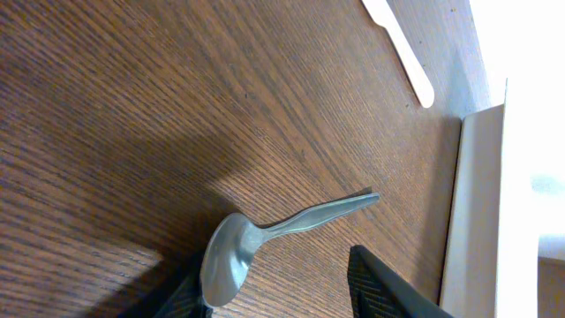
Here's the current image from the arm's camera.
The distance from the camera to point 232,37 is 11.1 centimeters.
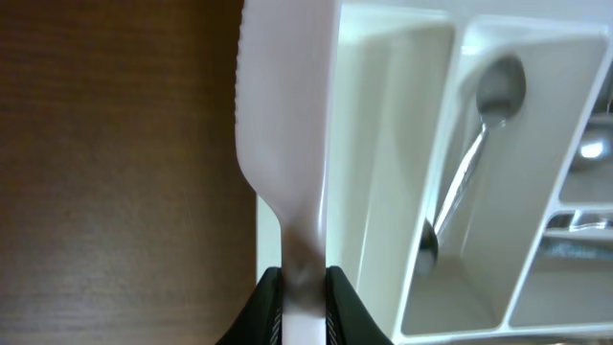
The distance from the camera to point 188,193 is 20.5 centimeters.
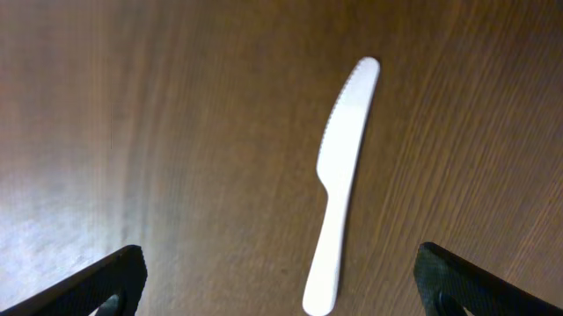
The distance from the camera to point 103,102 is 15.7 centimeters.
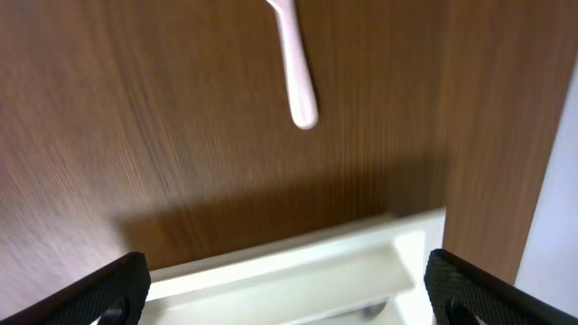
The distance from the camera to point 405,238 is 30.2 centimeters.
